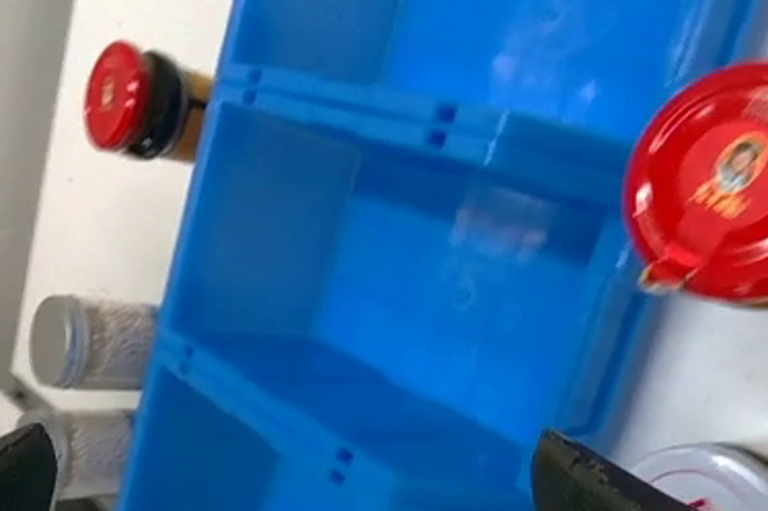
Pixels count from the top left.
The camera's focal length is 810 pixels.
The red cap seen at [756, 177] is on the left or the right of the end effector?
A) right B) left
A

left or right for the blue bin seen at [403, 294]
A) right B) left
A

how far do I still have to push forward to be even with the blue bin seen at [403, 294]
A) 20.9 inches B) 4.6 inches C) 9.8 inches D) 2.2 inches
C

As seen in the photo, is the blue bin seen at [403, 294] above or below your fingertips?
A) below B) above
B

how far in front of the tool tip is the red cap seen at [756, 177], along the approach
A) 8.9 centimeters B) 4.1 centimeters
A

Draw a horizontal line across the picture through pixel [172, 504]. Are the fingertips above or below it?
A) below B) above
B

